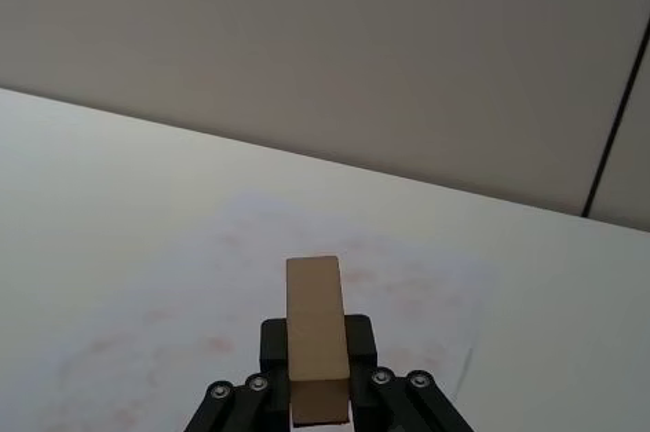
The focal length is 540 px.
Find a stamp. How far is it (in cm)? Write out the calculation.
Pixel: (313, 325)
Edge pixels: (312, 258), (322, 424)
Size in the image = √((322 − 312)² + (424 − 258)²) = 166 px
True size ≈ 5.2 cm
Distance = focal length × true size / size in the image = 540 × 5.2 / 166 = 16.9 cm
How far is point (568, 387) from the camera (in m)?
0.29
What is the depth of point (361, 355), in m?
0.16
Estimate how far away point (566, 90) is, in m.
0.38
